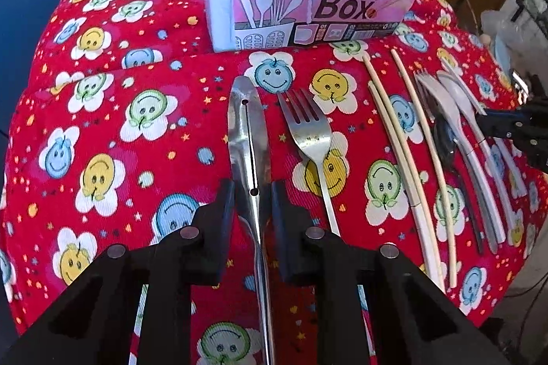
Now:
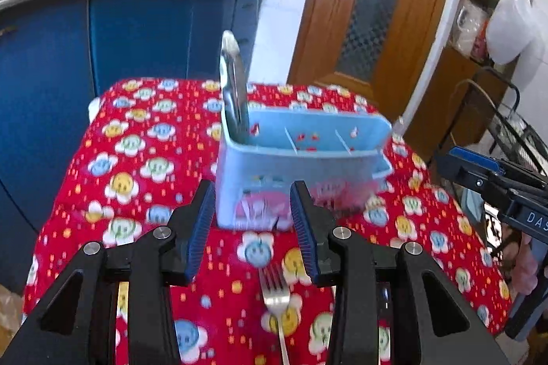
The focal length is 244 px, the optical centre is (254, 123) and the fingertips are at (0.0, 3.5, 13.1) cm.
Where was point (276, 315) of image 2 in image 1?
[315, 163]
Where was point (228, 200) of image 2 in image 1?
[221, 2]
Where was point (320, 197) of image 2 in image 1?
out of view
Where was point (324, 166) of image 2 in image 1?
out of view
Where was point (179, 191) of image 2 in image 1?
[162, 27]
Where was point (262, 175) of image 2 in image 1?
out of view
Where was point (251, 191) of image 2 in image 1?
out of view
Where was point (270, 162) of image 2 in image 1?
out of view
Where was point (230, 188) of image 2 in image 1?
out of view
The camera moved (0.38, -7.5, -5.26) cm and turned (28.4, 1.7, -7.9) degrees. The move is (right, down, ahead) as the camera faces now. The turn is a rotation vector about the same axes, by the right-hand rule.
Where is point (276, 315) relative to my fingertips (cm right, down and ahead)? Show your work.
In image 1: (315, 163)
Lens distortion: too large to triangulate
Depth by eye ≈ 15.8 cm
Right of the camera ≈ 1.9 cm
Down from the camera ≈ 16.3 cm
Offset = (right, down, depth) - fingertips = (1.9, 16.3, 15.8) - (0.0, 3.5, 13.1) = (1.9, 12.8, 2.7) cm
Would the fingertips close on that exact spot? no
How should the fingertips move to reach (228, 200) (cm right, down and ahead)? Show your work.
In image 1: (221, 2)
Lens distortion: too large to triangulate
Depth by eye ≈ 21.0 cm
Right of the camera ≈ -2.3 cm
Down from the camera ≈ 6.9 cm
Offset = (right, down, depth) - fingertips = (-2.3, 6.9, 21.0) - (0.0, 3.5, 13.1) = (-2.3, 3.4, 7.9) cm
Would the fingertips close on that exact spot? no
